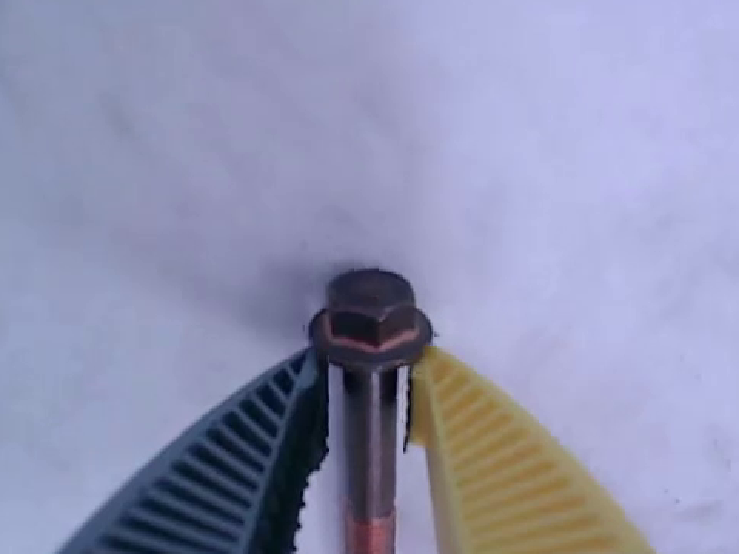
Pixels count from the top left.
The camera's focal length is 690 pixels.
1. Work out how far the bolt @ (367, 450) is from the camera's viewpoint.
123 millimetres
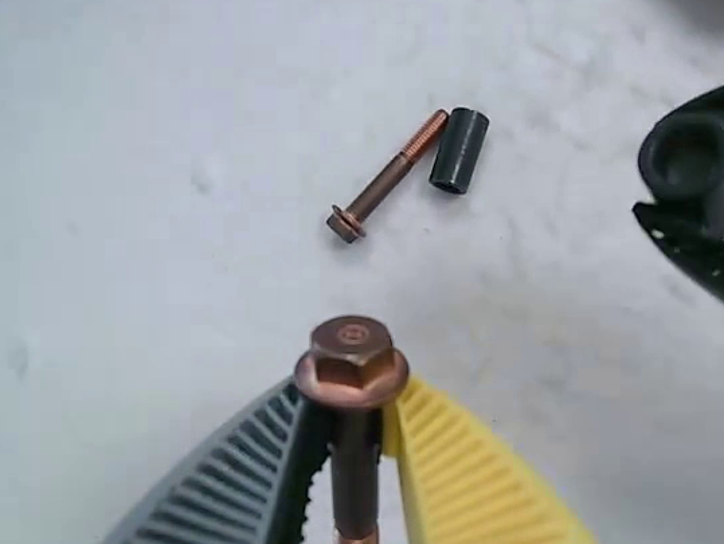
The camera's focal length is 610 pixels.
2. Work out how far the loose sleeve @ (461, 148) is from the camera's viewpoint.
264 millimetres
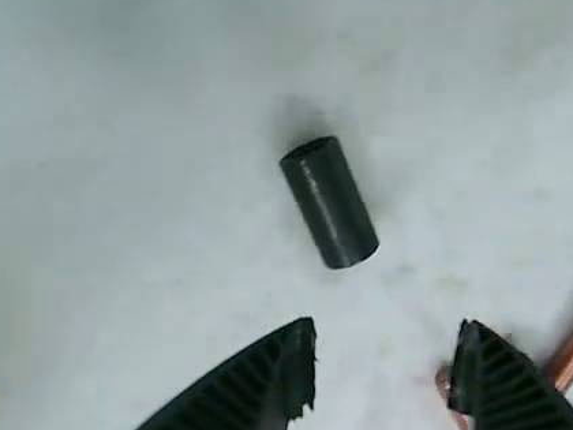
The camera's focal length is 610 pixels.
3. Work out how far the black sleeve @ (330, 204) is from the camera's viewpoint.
168 millimetres
